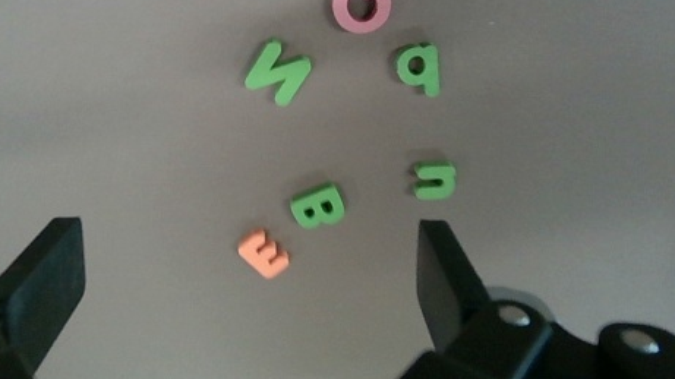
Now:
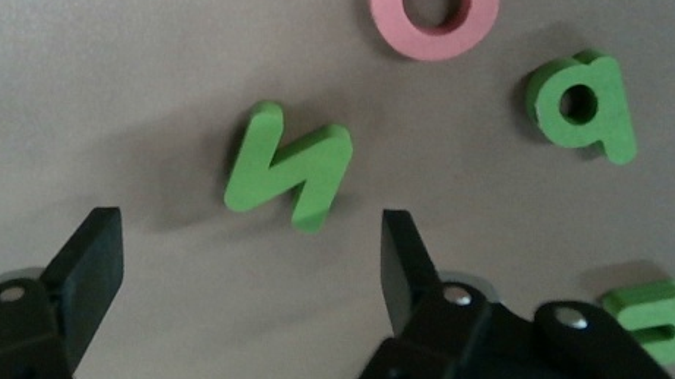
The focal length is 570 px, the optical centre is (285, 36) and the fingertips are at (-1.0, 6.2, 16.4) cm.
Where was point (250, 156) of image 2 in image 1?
[261, 63]
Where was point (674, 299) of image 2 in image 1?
[444, 166]
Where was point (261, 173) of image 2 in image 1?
[265, 72]
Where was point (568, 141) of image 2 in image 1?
[409, 82]
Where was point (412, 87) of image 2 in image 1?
[344, 43]
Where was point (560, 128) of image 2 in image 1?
[406, 75]
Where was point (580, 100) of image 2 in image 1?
[418, 63]
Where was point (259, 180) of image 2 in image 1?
[263, 75]
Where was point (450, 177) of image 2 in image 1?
[353, 92]
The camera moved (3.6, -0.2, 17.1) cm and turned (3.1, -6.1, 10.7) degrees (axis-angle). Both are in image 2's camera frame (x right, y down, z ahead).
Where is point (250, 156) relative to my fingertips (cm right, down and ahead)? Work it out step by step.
Match in image 1: (261, 63)
Lens distortion: small
With the camera's turn undone = (261, 63) rotated by (-3.1, 6.1, -10.7) degrees = (330, 92)
Disparity in x = 330 - 250 = 80 px
Pixels from centre = 330 - 285 = 45 px
Depth = (focal length · move right - pixels from centre · move ahead) / disparity = (570 · 3.6 - 45 · 17.1) / 80 = (2052 - 769.5) / 80 = 1282.5 / 80 = 16.0 cm
Right of the camera = (x - centre x) · depth / focal length = (250 - 285) · 16.0 / 570 = -1.0 cm
Down from the camera = (y - centre y) · depth / focal length = (156 - 36) · 16.0 / 570 = 3.4 cm
From the fingertips = (right, down, depth) - fingertips = (-1.0, 3.4, 16.0) - (-1.0, 6.2, 16.4) = (0.0, -2.8, -0.4) cm
Between the fingers? no
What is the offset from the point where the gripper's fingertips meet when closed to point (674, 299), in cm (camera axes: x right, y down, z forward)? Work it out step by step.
Match in image 1: (444, 166)
Lens distortion: small
With the camera's turn undone = (444, 166) rotated by (-3.1, 6.1, -10.7) degrees = (540, 165)
Disparity in x = 540 - 674 = -134 px
Pixels from centre = 540 - 285 = 255 px
Depth = (focal length · move right - pixels from centre · move ahead) / disparity = (570 · 3.6 - 255 · 17.1) / (-134) = (2052 - 4360.5) / (-134) = -2308.5 / (-134) = 17.2 cm
Right of the camera ≈ 11.9 cm
Down from the camera ≈ 8.0 cm
From the fingertips = (right, down, depth) - fingertips = (11.9, 8.0, 17.2) - (-1.0, 6.2, 16.4) = (12.9, 1.8, 0.8) cm
Between the fingers? no
